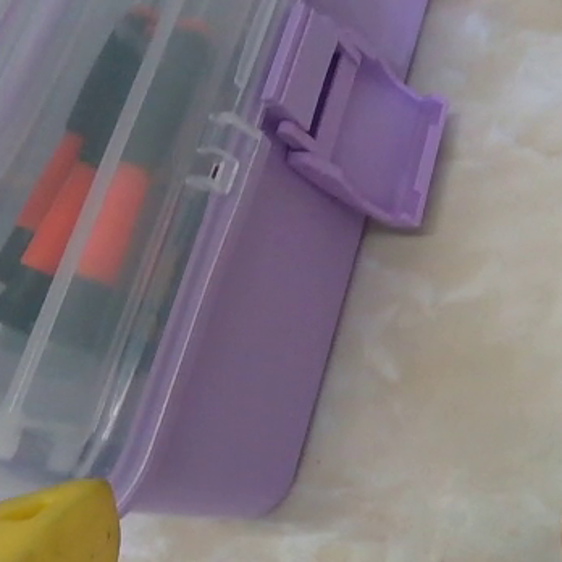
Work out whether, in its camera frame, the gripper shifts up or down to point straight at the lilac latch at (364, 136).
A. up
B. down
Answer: A.
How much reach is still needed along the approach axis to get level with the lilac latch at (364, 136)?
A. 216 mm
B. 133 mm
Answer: B.
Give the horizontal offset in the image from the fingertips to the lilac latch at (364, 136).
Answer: right by 8 mm
